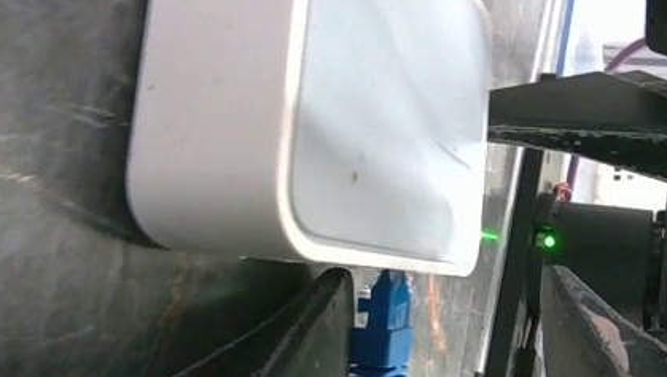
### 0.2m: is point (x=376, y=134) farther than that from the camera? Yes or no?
No.

